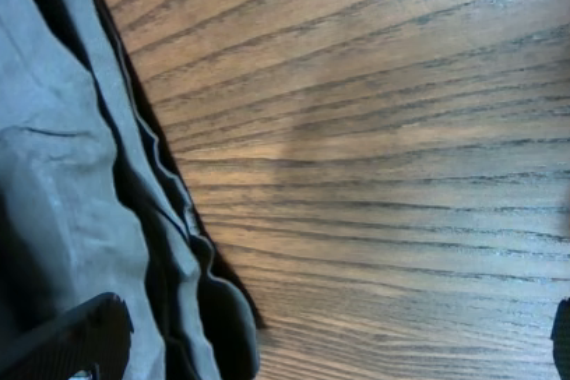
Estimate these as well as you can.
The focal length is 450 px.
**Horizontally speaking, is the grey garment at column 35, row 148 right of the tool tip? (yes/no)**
No.

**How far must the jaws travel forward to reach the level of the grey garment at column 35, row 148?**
Looks like 9.6 cm.

